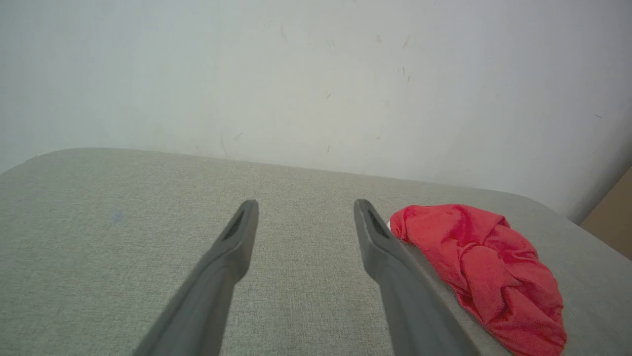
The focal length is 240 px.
Camera-to-surface at (538, 224) range?
Options: 43.6 cm | 81.8 cm
43.6 cm
Camera-to-surface at (414, 155) range?
Options: 100.7 cm | 67.0 cm | 151.2 cm | 227.1 cm
67.0 cm
Camera-to-surface at (412, 197) range?
Options: 11.8 cm | 22.6 cm | 43.2 cm
43.2 cm
Camera-to-surface at (482, 85) range?
Options: 58.6 cm | 20.9 cm | 35.0 cm | 98.1 cm
58.6 cm
Camera-to-surface at (280, 134) range?
Options: 27.4 cm | 60.1 cm | 131.9 cm
60.1 cm
Camera-to-surface at (257, 139) range?
Options: 30.5 cm | 60.2 cm
60.2 cm
Not the pixel distance, the real one: how far is the surface at (414, 155) from the surface at (280, 134)?
Options: 37.1 cm | 22.1 cm | 62.2 cm | 13.2 cm
37.1 cm
